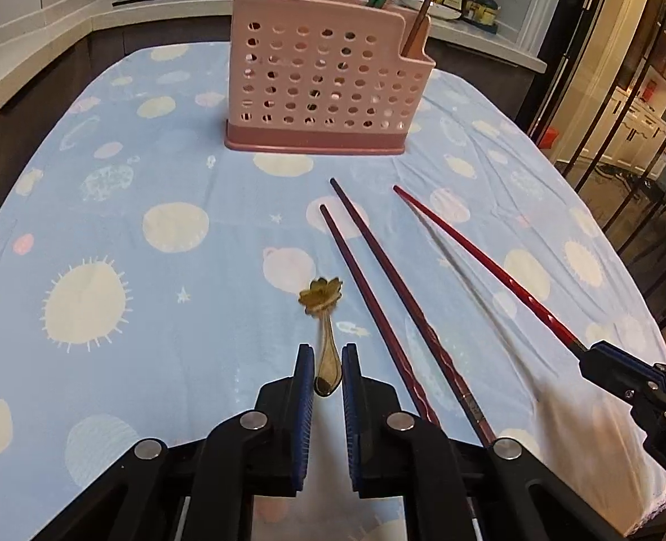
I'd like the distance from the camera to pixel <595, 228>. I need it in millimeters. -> 356
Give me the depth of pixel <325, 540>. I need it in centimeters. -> 13
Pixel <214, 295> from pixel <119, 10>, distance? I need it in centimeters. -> 79
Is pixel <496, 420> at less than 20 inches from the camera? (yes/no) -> Yes.
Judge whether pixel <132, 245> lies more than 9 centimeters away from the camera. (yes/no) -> Yes.
